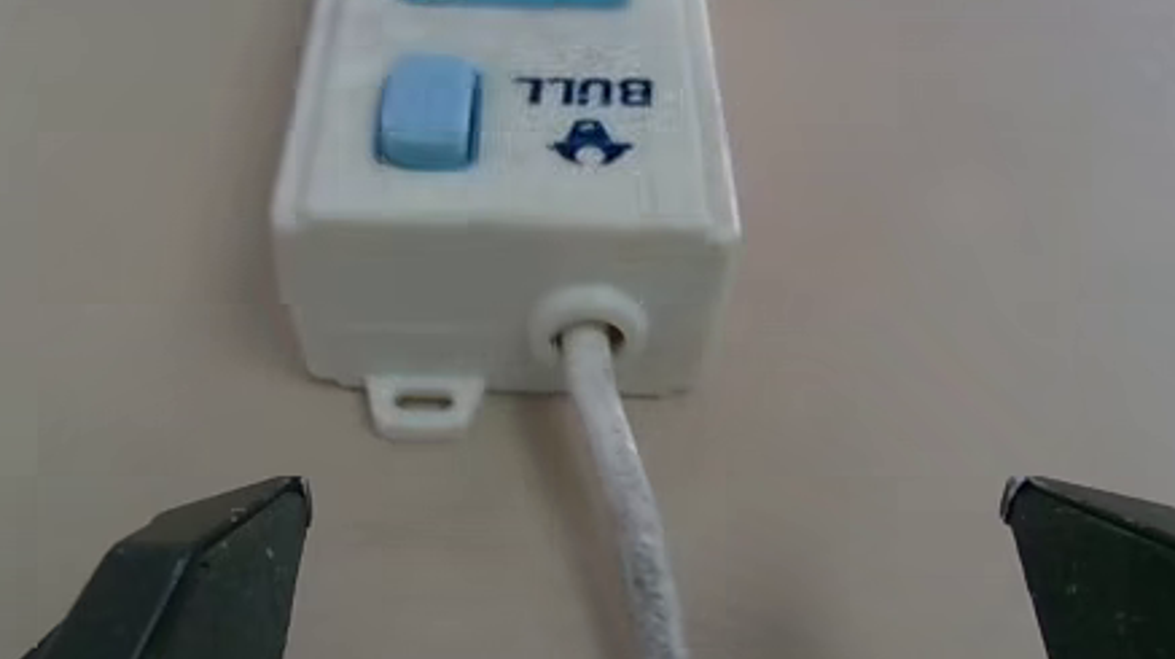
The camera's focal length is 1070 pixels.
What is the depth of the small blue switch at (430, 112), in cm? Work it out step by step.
Physical span ~ 1.2 cm
Opposite edges: (378, 108), (480, 117)
Span in pixels = sqrt((480 - 378)**2 + (117 - 108)**2) = 102 px
Distance from the camera = focal length * physical span / span in pixels = 1070 * 1.2 / 102 = 12.6 cm
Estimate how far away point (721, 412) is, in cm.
15.1
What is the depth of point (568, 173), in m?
0.126
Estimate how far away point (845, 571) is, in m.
0.136
